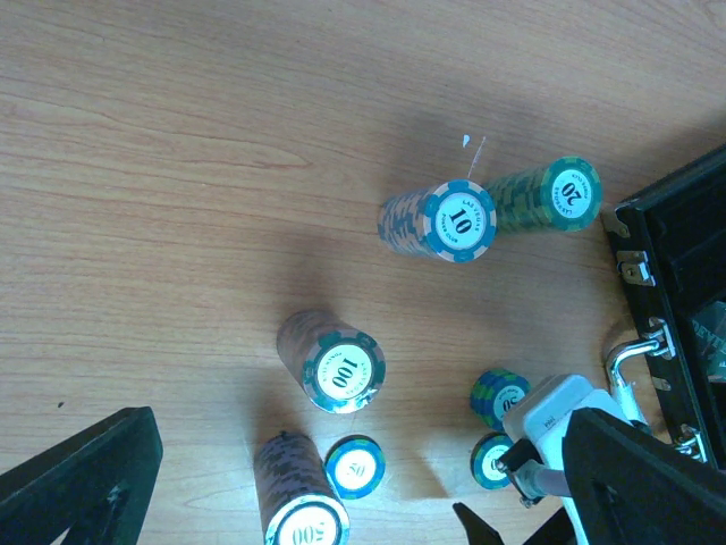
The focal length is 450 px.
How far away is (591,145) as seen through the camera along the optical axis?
1.039 feet

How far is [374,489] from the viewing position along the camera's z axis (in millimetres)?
286

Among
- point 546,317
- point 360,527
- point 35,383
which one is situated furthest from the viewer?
point 546,317

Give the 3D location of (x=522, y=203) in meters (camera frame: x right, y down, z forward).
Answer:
(0.091, -0.039, 0.246)

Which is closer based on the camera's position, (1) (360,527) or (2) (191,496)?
(2) (191,496)

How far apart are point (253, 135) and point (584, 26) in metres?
0.244

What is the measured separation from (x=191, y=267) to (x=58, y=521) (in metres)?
0.188

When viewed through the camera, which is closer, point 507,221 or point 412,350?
point 507,221

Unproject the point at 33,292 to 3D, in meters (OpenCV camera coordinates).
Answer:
(-0.163, 0.009, 0.220)

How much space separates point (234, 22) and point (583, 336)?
31.1 cm

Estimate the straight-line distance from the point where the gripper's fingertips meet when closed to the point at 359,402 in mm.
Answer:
112

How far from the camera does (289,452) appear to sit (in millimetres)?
241

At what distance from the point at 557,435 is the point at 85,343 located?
234 millimetres

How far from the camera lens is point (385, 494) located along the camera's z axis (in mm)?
288

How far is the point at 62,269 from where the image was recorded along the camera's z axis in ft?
0.734

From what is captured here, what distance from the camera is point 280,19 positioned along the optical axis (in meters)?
0.247

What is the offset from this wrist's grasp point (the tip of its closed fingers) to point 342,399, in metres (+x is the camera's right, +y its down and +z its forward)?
(-0.008, 0.022, 0.106)

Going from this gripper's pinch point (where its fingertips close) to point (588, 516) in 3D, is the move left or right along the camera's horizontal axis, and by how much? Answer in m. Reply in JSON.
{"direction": "right", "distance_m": 0.044}

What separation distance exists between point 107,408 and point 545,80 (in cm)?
33.8

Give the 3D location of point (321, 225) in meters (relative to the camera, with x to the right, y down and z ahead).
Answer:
(-0.022, -0.029, 0.263)

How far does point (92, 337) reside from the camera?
230mm

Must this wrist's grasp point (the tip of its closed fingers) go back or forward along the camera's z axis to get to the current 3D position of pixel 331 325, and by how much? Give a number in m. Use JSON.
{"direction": "forward", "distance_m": 0.119}

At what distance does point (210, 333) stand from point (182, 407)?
0.044 meters

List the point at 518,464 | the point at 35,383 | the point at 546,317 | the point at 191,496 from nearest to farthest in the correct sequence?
the point at 518,464, the point at 35,383, the point at 191,496, the point at 546,317

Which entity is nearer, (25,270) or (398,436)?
(25,270)

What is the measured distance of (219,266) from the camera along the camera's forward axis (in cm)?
24.7

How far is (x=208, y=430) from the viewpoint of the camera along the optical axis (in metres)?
0.251
